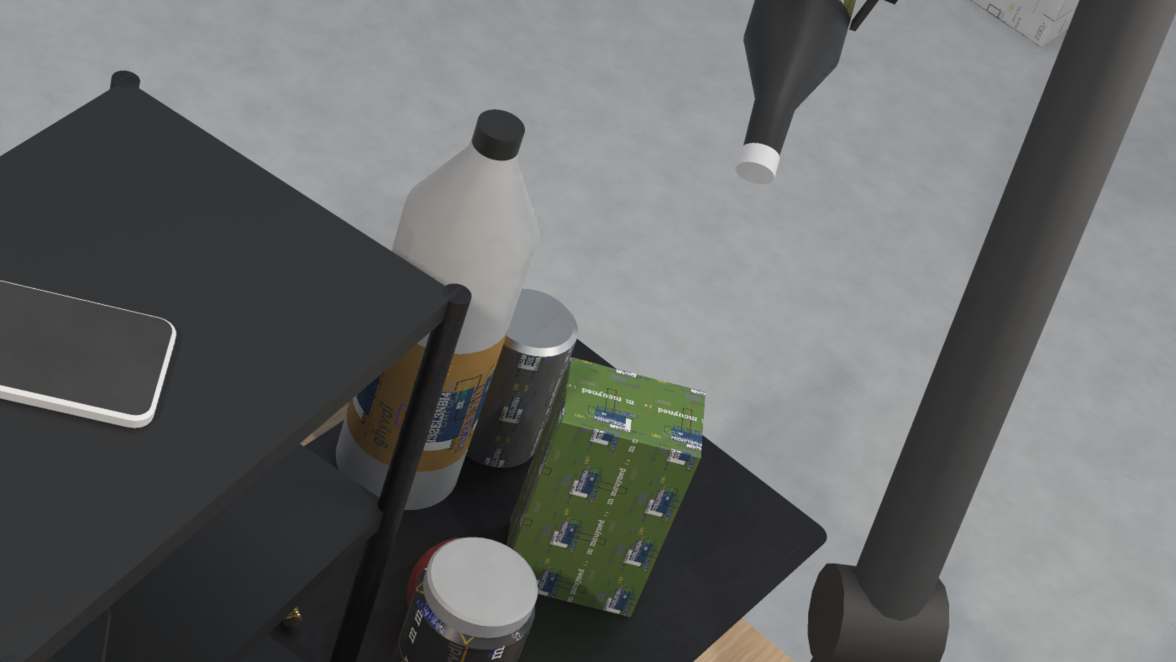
- Estimate the camera's range to point x=632, y=364. (Unit: feet)
- 10.2 ft
- Which is nearest the camera out of point x=577, y=121 and the can at pixel x=524, y=381?
- The can at pixel x=524, y=381
- Depth reading at the bottle at pixel x=786, y=70 (feet)?
- 5.6 ft
- Of point x=249, y=82 and the box at pixel x=606, y=484, which has the smaller depth?
- The box at pixel x=606, y=484
- Determine whether point x=826, y=575 is located at a distance greater than 2 ft from the camera. Yes or no?
- Yes
- Depth ordering question: point x=572, y=244 in front of point x=281, y=523 relative to the camera? Yes or no?
- No
